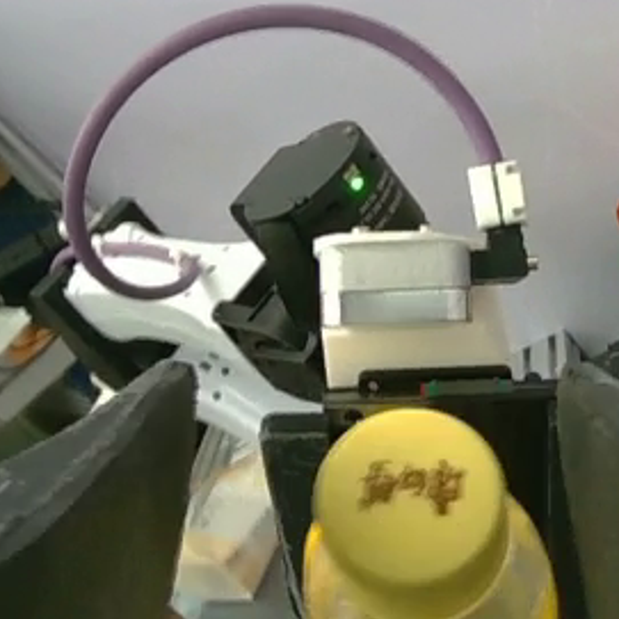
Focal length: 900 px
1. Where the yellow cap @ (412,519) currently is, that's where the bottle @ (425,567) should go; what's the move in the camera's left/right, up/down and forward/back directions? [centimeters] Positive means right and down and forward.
[-0.2, -0.7, 0.2]
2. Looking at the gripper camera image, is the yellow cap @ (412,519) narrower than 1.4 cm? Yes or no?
no
